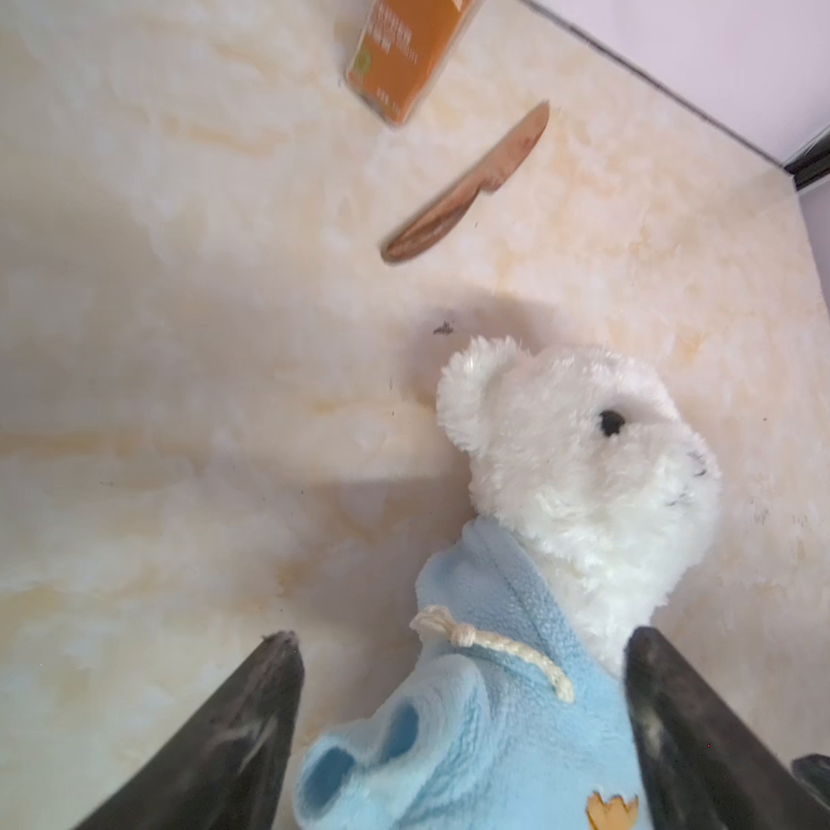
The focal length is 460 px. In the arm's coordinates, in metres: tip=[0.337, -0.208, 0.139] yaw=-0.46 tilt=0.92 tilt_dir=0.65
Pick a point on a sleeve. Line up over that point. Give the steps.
Sleeve: pixel (356, 755)
Going straight down, the gripper lands at: (301, 611)
Offset right in the picture ≈ -0.002 m
Offset up in the picture ≈ -0.028 m
Picture right, in the arm's axes = (cos(yaw), sin(yaw)) = (cos(-0.46), sin(-0.46)) = (0.896, -0.444)
Picture up, in the arm's axes = (-sin(yaw), cos(yaw)) = (0.444, 0.896)
Move = offset right × picture right + offset up × picture up = -0.002 × (0.896, -0.444) + (-0.028) × (0.444, 0.896) = (-0.014, -0.024) m
Goal = tip + move = (0.337, -0.208) + (-0.014, -0.024) = (0.323, -0.232) m
Distance to move = √((-0.014)² + (-0.024)²) = 0.028 m
Lined up before moving (within 0.02 m)? 0.028 ≥ 0.02, so no
